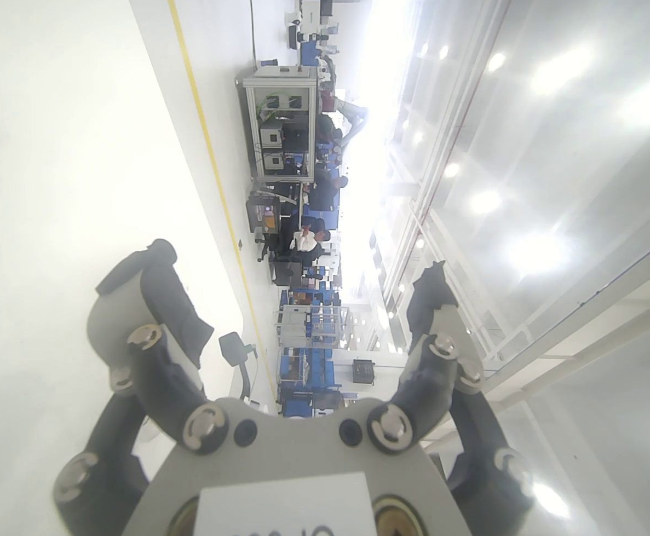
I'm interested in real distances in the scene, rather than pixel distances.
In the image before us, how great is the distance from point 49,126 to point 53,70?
2.34 inches

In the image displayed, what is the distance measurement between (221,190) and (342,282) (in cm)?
560.2

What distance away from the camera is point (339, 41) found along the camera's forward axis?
5.997m

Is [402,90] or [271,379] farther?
[402,90]

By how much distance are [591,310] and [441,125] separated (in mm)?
4500

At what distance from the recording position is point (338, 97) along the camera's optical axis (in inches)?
123.21

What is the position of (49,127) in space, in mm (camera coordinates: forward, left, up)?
(217, 280, 142)

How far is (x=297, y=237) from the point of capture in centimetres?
388.3

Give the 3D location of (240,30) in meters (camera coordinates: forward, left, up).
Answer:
(2.636, 0.992, 2.745)

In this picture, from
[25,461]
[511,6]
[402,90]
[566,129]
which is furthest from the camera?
[402,90]

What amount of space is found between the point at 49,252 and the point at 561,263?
16.924 feet

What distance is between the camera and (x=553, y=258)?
155.04 inches

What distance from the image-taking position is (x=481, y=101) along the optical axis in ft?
16.520

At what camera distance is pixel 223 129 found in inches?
90.08

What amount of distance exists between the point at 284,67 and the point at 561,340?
5.404 metres

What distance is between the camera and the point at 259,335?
164.93 inches

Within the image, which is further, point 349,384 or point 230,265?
point 349,384

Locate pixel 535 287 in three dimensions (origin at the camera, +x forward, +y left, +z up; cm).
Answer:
(425.1, -333.7, -29.8)

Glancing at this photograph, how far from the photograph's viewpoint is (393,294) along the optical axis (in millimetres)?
7968

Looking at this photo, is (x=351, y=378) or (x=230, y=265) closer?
(x=230, y=265)

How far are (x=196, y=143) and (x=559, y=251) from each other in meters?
4.902

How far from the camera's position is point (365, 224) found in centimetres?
716.8

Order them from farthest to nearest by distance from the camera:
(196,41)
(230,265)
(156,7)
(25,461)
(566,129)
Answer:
(566,129) > (230,265) > (196,41) > (156,7) > (25,461)
